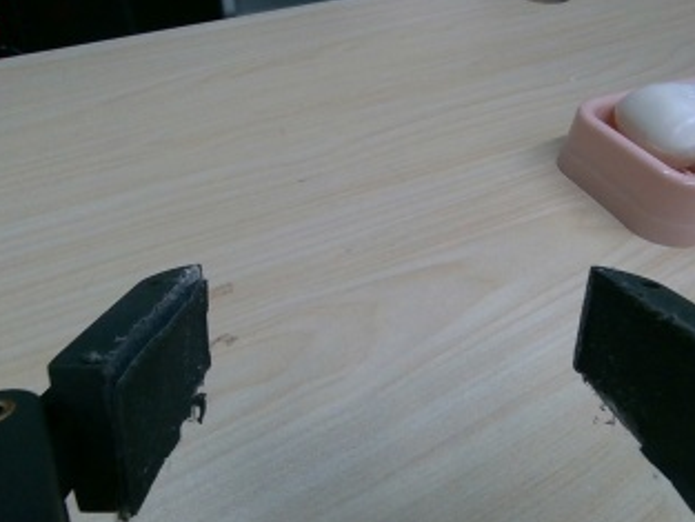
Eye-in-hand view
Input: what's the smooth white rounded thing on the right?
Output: looks like a bar of soap
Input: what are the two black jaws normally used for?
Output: they're for gripping and picking things up.
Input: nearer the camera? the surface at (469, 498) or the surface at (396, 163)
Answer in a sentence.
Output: Of the surface at (469, 498) and the surface at (396, 163), the lower depth value goes to the surface at (469, 498).
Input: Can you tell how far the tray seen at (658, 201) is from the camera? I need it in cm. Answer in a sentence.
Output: The depth of the tray seen at (658, 201) is 21.7 cm.
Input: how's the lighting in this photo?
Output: it's a bit dim and soft, with the corners of the picture darker.
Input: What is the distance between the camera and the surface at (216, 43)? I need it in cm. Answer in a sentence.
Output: The surface at (216, 43) is at a depth of 38.5 cm.
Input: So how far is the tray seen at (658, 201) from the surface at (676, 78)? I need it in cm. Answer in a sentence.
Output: Measured point to point, the tray seen at (658, 201) and the surface at (676, 78) are 18.7 cm apart.
